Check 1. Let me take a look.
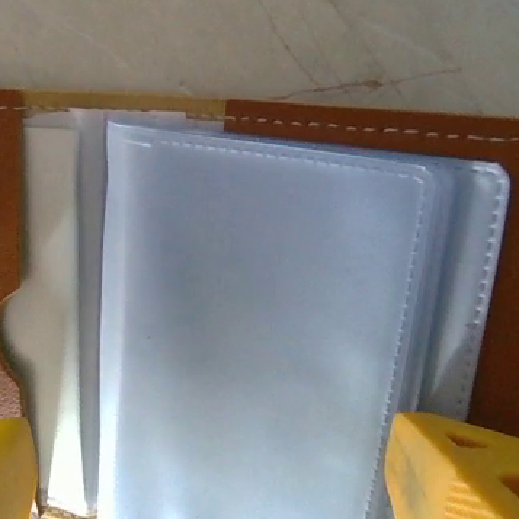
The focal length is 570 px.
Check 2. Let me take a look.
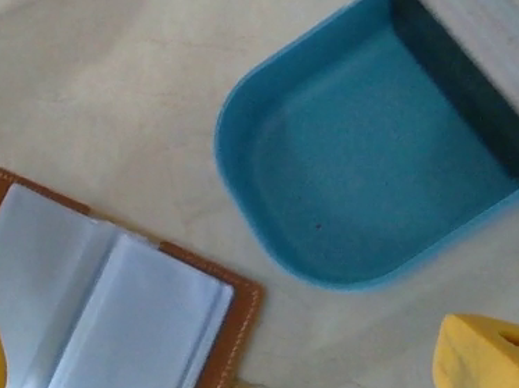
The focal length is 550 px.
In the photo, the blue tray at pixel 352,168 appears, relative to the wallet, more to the right.
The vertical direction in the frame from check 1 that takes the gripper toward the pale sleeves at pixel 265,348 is up.
